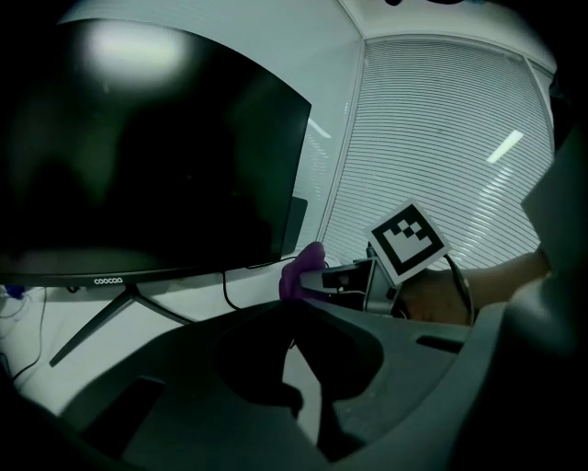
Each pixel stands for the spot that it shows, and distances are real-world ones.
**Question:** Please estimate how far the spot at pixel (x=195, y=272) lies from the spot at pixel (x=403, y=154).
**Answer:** About 870 millimetres apart.

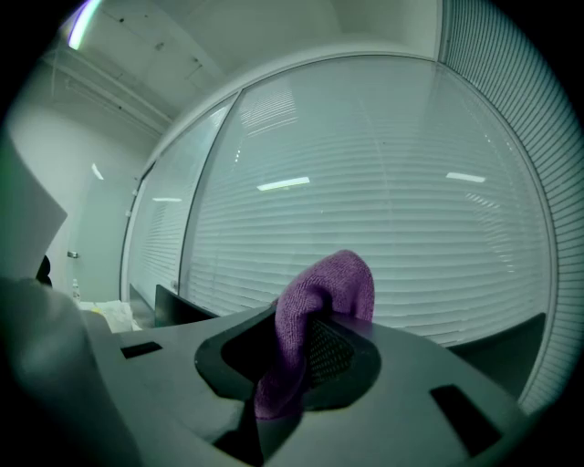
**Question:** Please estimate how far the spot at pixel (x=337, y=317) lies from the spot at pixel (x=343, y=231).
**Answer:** About 208 millimetres apart.

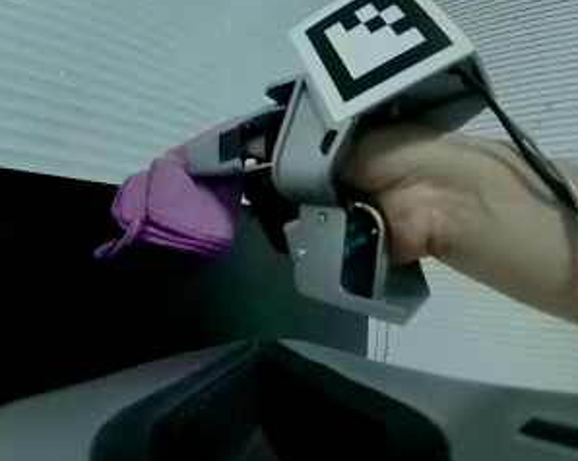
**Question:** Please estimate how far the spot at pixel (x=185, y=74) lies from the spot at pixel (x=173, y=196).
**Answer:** About 300 millimetres apart.

